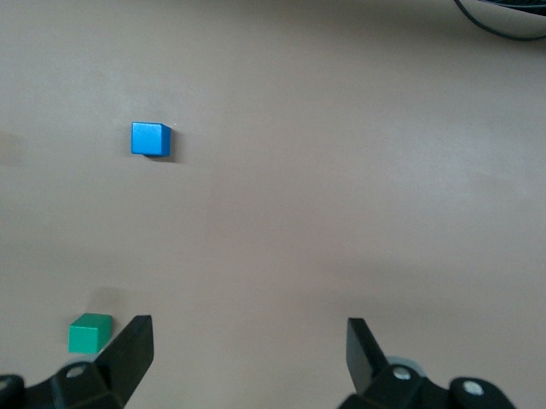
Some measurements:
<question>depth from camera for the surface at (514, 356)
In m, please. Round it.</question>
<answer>0.65 m.</answer>
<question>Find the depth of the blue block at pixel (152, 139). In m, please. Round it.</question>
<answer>0.52 m.</answer>
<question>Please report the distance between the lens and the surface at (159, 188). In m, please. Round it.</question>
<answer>0.58 m.</answer>
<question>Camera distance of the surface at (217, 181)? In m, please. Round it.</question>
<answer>0.58 m.</answer>
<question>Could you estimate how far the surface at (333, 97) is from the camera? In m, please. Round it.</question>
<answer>0.58 m.</answer>
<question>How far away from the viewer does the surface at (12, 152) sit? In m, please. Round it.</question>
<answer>0.56 m.</answer>
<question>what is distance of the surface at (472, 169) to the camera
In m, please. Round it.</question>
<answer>0.60 m.</answer>
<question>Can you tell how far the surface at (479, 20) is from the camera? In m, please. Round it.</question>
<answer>0.57 m.</answer>
